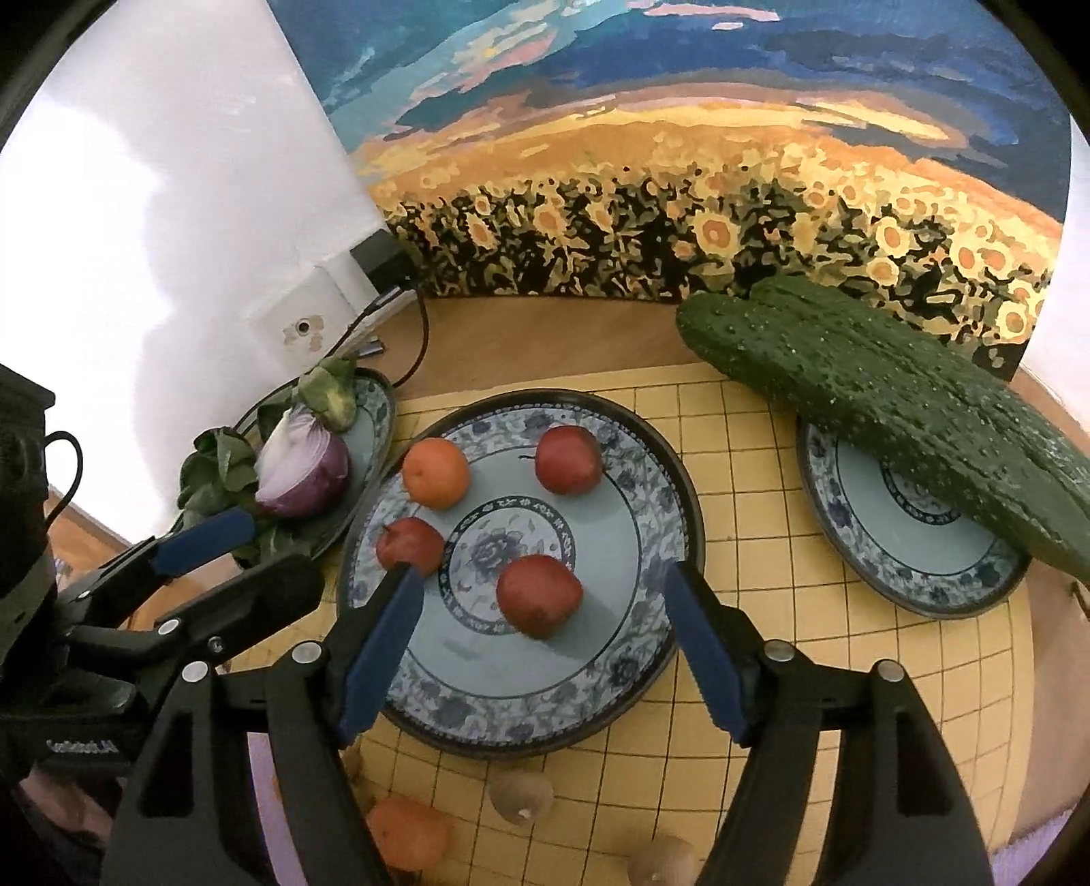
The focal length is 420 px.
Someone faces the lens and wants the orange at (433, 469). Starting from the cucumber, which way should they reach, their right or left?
right
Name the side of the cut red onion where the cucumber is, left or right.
right
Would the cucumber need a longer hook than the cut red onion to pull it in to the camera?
no
